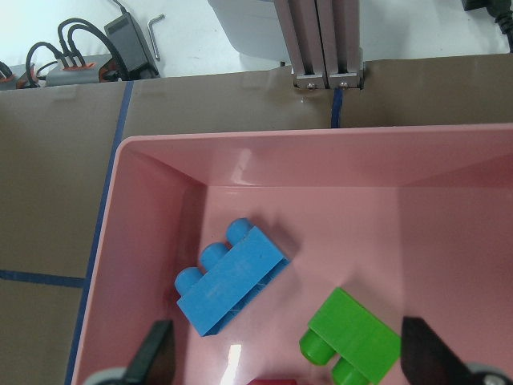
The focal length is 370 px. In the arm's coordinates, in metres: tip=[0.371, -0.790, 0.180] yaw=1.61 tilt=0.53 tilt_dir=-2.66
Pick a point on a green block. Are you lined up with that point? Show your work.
Green block: at (353, 337)
Where the gripper would land: (319, 329)
Error right in the image ≈ 0.025 m
Error up in the image ≈ -0.006 m
Image right, in the arm's axes = (cos(yaw), sin(yaw)) = (cos(1.61), sin(1.61)) = (-0.039, 0.999)
Image up, in the arm's axes = (-sin(yaw), cos(yaw)) = (-0.999, -0.039)
Move = error right * image right + error up * image up = 0.025 * (-0.039, 0.999) + (-0.006) * (-0.999, -0.039) = (0.005, 0.025) m
Goal = tip + move = (0.371, -0.790) + (0.005, 0.025) = (0.376, -0.765) m
Length of the move = sqrt(0.005^2 + 0.025^2) = 0.025 m
Lined up (within 0.02 m)? 0.025 >= 0.02, so no
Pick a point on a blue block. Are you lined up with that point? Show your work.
Blue block: at (232, 277)
Where the gripper would land: (319, 329)
Error right in the image ≈ -0.067 m
Error up in the image ≈ 0.043 m
Image right, in the arm's axes = (cos(yaw), sin(yaw)) = (cos(1.61), sin(1.61)) = (-0.039, 0.999)
Image up, in the arm's axes = (-sin(yaw), cos(yaw)) = (-0.999, -0.039)
Move = error right * image right + error up * image up = -0.067 * (-0.039, 0.999) + 0.043 * (-0.999, -0.039) = (-0.040, -0.069) m
Goal = tip + move = (0.371, -0.790) + (-0.040, -0.069) = (0.331, -0.859) m
Length of the move = sqrt((-0.040)^2 + (-0.069)^2) = 0.080 m
Lined up (within 0.02 m)? 0.080 >= 0.02, so no
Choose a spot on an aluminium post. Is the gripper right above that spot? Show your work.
Aluminium post: at (325, 39)
Where the gripper would land: (319, 329)
Error right in the image ≈ 0.030 m
Error up in the image ≈ 0.223 m
Image right, in the arm's axes = (cos(yaw), sin(yaw)) = (cos(1.61), sin(1.61)) = (-0.039, 0.999)
Image up, in the arm's axes = (-sin(yaw), cos(yaw)) = (-0.999, -0.039)
Move = error right * image right + error up * image up = 0.030 * (-0.039, 0.999) + 0.223 * (-0.999, -0.039) = (-0.224, 0.021) m
Goal = tip + move = (0.371, -0.790) + (-0.224, 0.021) = (0.147, -0.769) m
Length of the move = sqrt((-0.224)^2 + 0.021^2) = 0.225 m
Lined up (within 0.02 m)? 0.225 >= 0.02, so no
